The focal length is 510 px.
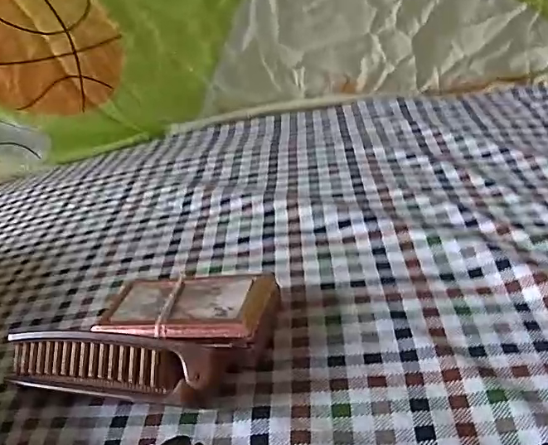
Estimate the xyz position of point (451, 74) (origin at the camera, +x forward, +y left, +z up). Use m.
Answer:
(0.451, -0.164, 0.148)

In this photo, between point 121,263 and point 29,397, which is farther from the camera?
point 121,263

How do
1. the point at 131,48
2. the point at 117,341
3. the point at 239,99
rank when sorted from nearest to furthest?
the point at 117,341
the point at 131,48
the point at 239,99

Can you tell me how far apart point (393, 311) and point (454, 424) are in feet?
0.21

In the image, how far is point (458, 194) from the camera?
0.29 metres

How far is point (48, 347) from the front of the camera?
0.620ft

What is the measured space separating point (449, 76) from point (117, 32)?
300 millimetres

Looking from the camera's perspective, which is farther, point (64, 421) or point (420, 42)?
point (420, 42)

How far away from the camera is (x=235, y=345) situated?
179mm

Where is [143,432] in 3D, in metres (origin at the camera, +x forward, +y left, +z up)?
(0.166, 0.047, -0.074)

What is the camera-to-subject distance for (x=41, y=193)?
426 mm

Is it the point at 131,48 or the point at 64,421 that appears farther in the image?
the point at 131,48

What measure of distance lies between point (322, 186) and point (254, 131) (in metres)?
0.14

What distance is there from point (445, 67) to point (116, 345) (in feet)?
1.31

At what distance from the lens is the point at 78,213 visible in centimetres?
36.6

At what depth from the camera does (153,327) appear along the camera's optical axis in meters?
0.19

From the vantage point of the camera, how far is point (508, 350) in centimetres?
17.3

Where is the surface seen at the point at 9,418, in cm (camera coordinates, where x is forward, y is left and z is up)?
(18.2, 11.2, -7.7)

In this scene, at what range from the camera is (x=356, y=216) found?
0.885 feet

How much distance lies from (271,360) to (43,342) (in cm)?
9.5

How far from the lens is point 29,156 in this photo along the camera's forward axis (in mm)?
478

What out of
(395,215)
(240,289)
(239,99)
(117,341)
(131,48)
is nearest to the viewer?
(117,341)

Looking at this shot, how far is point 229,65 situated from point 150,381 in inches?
13.33
